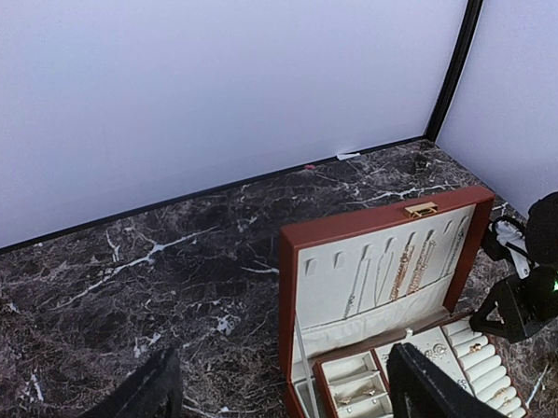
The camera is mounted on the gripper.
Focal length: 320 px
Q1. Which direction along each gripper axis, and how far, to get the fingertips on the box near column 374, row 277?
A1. Right by 8.7 centimetres; down by 9.9 centimetres; forward by 16.7 centimetres

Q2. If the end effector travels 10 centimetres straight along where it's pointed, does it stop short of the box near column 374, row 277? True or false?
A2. True

